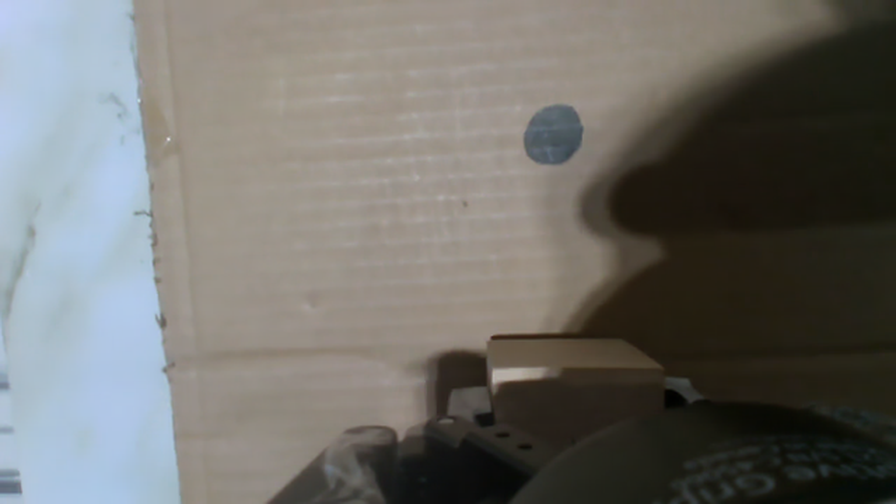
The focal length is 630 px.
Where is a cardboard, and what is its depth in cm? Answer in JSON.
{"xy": [574, 385], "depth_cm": 16.5}
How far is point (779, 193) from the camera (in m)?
0.232
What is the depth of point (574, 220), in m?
0.239
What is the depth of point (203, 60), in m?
0.244
